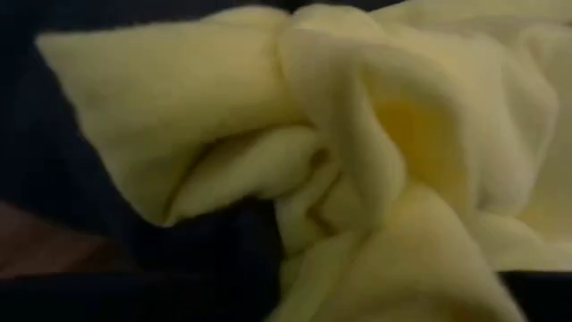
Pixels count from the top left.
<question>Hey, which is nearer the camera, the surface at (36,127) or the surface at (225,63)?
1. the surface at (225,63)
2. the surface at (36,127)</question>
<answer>1.</answer>
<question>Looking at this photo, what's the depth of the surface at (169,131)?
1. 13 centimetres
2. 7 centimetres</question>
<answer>2.</answer>
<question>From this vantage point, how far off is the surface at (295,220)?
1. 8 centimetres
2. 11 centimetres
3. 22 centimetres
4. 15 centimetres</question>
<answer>1.</answer>
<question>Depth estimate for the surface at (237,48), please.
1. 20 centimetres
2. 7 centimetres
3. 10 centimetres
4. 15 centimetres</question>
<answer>2.</answer>
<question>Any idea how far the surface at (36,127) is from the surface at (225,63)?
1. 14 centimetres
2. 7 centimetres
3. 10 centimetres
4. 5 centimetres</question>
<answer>2.</answer>
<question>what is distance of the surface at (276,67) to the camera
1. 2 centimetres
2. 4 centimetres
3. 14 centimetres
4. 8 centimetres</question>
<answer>4.</answer>
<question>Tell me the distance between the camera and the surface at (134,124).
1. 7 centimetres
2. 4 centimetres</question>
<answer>1.</answer>
